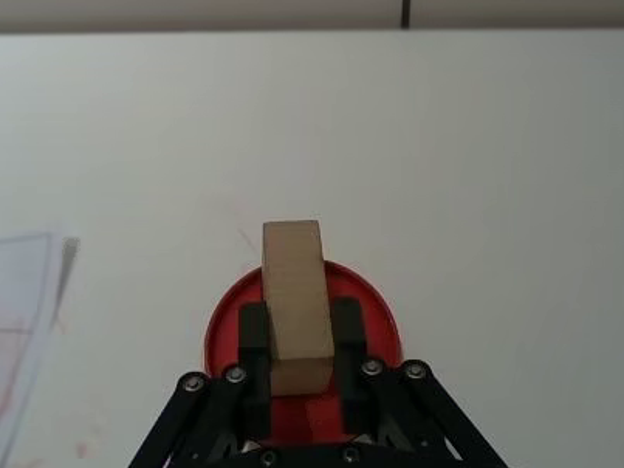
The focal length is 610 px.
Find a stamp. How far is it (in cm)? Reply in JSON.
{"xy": [296, 298], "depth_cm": 17.3}
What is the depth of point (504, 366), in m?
0.224
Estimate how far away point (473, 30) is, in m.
0.352
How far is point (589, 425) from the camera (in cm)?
20.9
